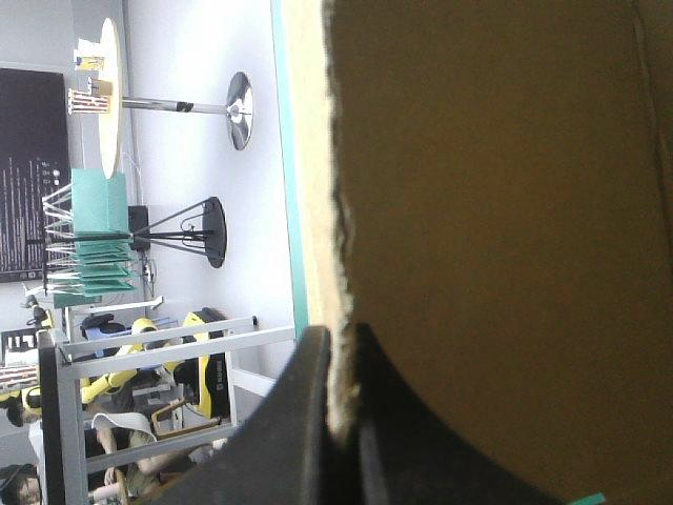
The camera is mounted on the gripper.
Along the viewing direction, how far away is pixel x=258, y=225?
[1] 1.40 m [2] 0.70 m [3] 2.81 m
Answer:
3
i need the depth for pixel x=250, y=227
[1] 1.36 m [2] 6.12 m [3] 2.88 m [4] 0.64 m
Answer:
3
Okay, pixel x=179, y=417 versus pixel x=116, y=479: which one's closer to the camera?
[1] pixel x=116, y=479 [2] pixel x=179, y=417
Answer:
1
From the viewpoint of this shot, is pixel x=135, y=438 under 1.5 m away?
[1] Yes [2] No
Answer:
2
